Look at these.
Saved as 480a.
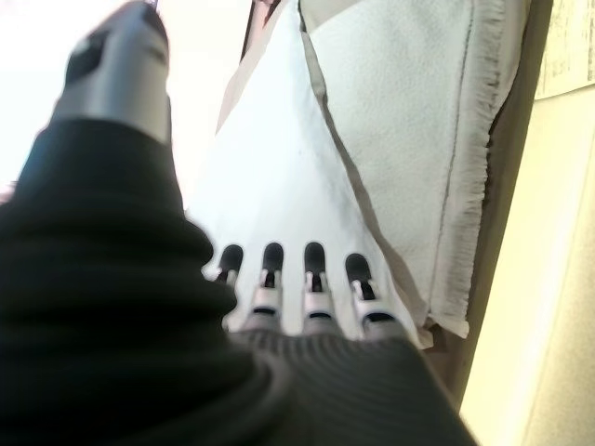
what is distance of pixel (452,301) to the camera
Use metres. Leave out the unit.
0.49
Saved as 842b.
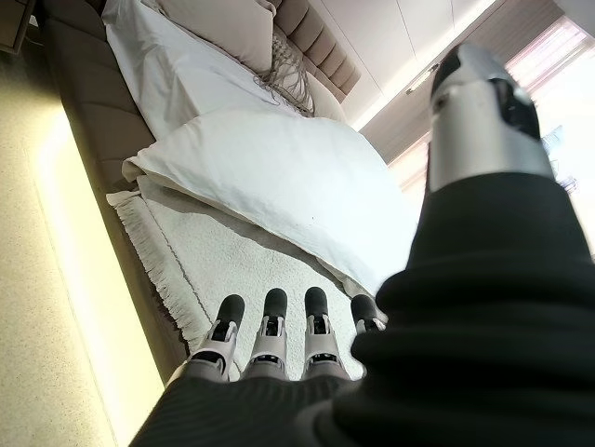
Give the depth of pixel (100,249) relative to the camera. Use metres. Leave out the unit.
0.69
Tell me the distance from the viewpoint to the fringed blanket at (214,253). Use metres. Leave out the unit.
0.55
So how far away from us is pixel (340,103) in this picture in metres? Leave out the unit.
2.52
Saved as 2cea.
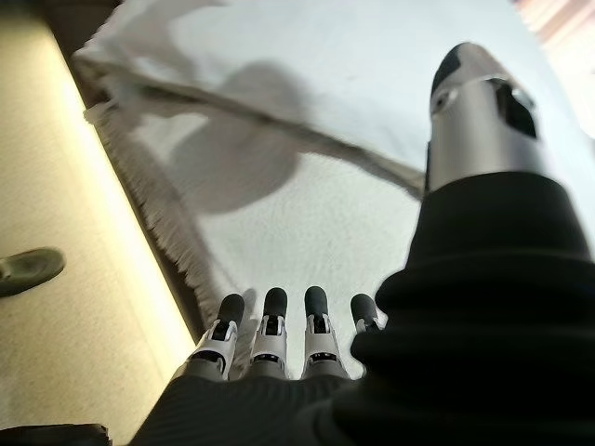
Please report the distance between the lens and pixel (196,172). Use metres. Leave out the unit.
0.36
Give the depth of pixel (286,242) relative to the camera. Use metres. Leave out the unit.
0.31
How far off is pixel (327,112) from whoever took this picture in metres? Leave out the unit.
0.32
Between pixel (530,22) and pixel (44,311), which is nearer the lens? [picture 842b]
pixel (44,311)
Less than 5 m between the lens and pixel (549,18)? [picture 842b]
Yes.
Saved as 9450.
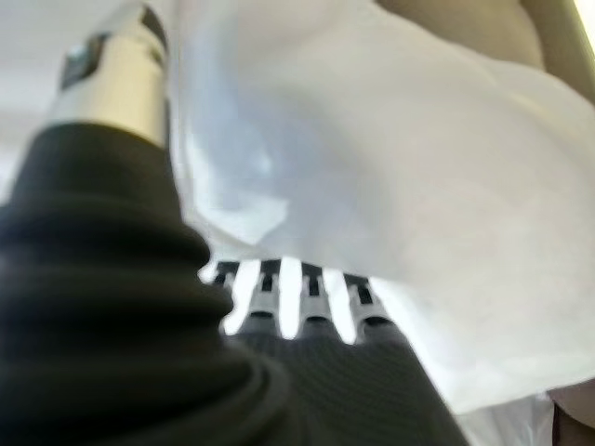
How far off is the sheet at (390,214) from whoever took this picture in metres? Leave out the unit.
0.12
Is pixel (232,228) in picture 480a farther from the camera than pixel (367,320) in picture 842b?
Yes.
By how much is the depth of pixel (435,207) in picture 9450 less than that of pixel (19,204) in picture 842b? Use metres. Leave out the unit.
0.52
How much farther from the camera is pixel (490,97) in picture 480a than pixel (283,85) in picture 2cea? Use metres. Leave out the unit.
0.17
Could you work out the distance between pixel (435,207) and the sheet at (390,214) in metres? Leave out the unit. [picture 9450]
0.02
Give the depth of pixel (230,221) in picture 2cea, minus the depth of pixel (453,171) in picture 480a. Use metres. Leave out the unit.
-0.17
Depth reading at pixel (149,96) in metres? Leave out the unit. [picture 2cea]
0.40
